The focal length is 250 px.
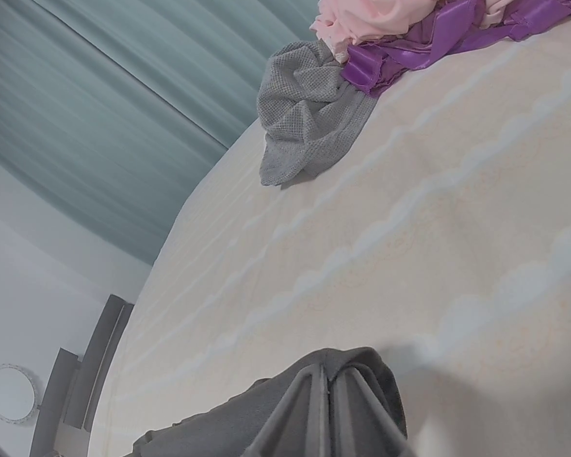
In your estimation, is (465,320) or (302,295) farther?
(302,295)

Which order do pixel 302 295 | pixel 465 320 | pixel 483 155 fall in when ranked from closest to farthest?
pixel 465 320 < pixel 483 155 < pixel 302 295

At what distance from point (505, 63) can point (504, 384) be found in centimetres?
21.4

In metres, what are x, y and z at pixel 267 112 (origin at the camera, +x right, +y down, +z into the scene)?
(-0.023, -0.132, 0.277)

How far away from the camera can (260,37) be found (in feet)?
3.750

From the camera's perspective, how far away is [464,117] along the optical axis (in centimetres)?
13.5

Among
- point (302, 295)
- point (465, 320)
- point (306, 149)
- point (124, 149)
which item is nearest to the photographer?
point (465, 320)

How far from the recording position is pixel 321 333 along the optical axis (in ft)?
0.444

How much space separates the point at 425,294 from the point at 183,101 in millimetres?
1662

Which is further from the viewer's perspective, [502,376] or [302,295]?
[302,295]

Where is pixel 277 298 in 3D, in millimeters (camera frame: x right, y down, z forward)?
(-6, 53, 188)

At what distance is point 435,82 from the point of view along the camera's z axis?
0.600 feet

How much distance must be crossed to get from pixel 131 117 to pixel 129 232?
1146 mm

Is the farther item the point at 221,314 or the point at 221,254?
the point at 221,254

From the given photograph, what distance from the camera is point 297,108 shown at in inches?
9.88

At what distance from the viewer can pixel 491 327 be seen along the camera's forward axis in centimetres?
6.9

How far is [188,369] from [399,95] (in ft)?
1.195

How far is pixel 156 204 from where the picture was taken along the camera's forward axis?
196.0cm

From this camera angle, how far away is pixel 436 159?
137 mm

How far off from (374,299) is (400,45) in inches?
10.75

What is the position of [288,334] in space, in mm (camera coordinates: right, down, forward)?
(1, 69, 156)

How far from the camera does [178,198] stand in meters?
1.900

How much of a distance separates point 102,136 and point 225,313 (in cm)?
195.3
